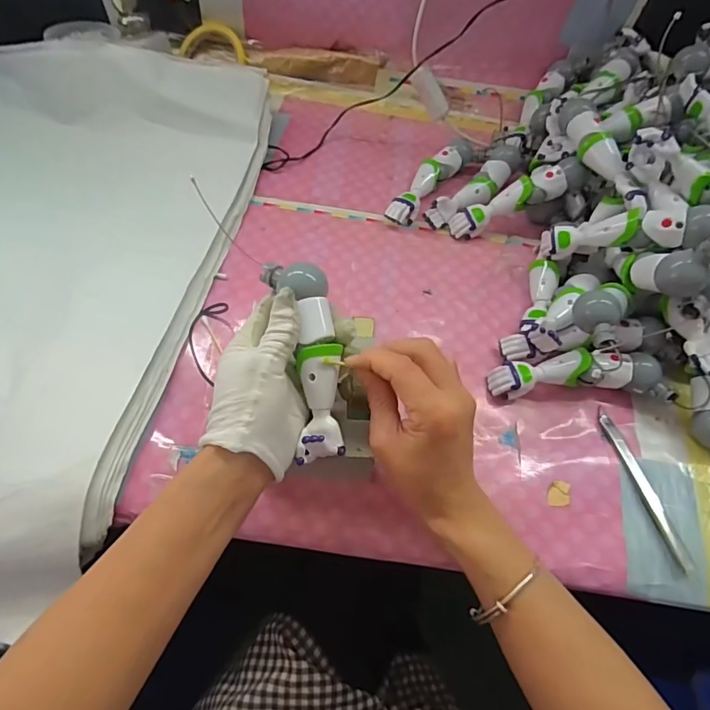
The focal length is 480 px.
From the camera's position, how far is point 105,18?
2.196 feet

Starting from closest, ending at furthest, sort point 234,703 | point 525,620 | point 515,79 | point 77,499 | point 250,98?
point 525,620 < point 77,499 < point 234,703 < point 250,98 < point 515,79

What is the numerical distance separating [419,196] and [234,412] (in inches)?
14.36

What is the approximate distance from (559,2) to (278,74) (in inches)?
14.31

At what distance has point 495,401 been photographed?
1.413ft

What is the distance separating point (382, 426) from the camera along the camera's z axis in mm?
320

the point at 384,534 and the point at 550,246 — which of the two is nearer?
the point at 384,534

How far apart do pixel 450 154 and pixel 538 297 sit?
21.1 centimetres

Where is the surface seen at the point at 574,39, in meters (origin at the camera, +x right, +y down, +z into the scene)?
(0.273, -0.392, 0.602)

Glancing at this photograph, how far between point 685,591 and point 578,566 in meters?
0.08

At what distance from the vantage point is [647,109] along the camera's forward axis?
486mm

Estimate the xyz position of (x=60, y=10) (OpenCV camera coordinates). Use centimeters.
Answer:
(-40.7, -47.7, 65.8)

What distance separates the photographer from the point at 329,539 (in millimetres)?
372

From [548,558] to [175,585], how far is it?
0.870 feet

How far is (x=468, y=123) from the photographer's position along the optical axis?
652 mm

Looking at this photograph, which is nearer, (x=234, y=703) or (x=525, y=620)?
(x=525, y=620)

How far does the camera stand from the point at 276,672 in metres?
0.42

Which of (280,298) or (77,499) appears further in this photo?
(77,499)

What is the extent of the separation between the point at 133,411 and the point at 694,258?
45.9 cm

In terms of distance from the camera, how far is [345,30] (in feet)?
2.06

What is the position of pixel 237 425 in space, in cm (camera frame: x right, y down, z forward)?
(-7.0, 4.2, 28.8)

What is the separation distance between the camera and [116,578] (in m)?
0.27

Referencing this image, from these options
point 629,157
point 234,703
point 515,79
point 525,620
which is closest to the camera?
point 525,620
